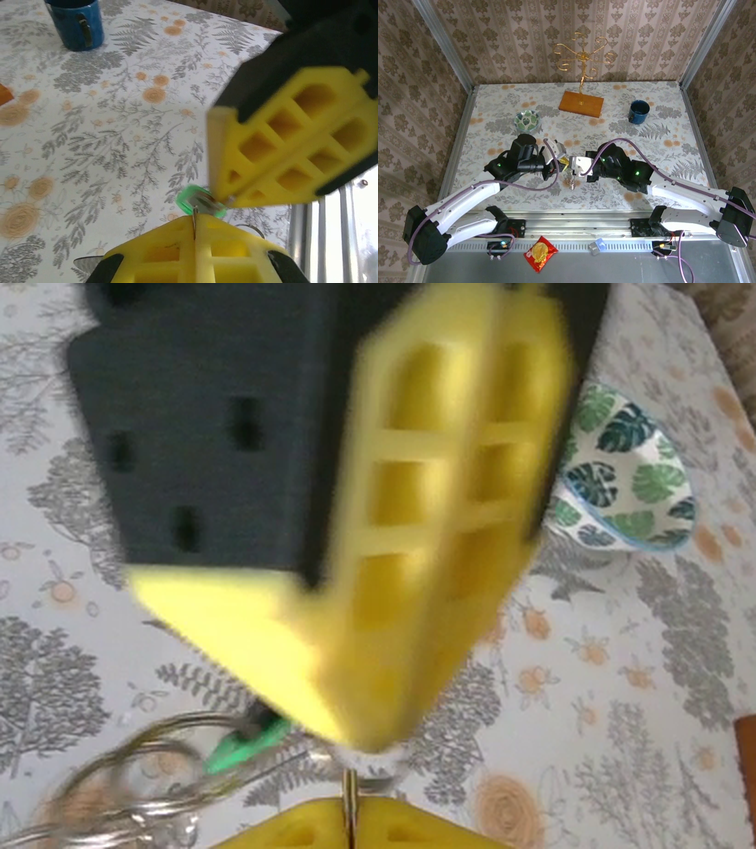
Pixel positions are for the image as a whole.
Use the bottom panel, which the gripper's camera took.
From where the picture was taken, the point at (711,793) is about 0.43 meters away.
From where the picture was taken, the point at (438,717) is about 0.35 meters away.
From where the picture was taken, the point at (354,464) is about 0.07 meters away.
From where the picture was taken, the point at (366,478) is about 0.08 meters away.
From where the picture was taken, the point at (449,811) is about 0.33 meters away.
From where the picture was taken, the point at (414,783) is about 0.33 meters away.
